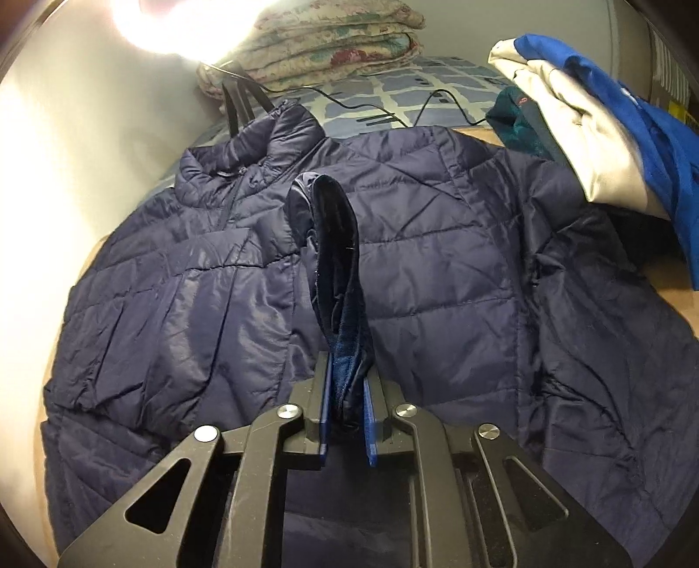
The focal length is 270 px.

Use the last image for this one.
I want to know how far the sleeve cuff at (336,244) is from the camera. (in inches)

roughly 4.3 inches

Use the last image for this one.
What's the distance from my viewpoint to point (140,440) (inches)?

roughly 4.8 inches

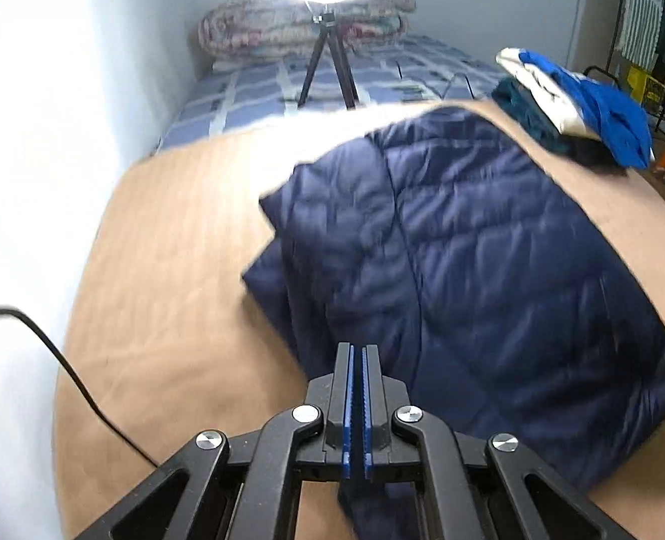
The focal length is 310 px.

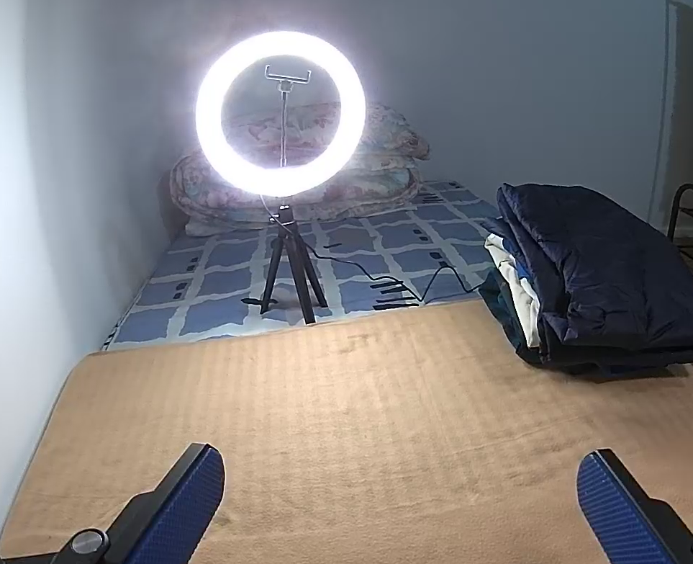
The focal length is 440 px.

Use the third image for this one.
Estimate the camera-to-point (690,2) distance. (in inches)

roughly 54.1 inches

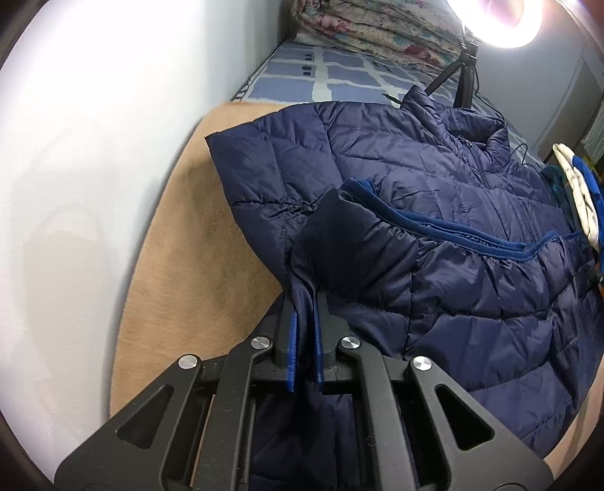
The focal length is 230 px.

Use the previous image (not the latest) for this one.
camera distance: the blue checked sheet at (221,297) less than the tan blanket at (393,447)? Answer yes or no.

no

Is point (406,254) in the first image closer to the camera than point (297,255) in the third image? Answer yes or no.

yes

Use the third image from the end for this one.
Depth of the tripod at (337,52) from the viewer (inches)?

roughly 17.0 inches

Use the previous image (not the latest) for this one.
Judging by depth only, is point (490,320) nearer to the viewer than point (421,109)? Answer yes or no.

yes

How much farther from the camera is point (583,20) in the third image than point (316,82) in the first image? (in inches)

31.0 inches

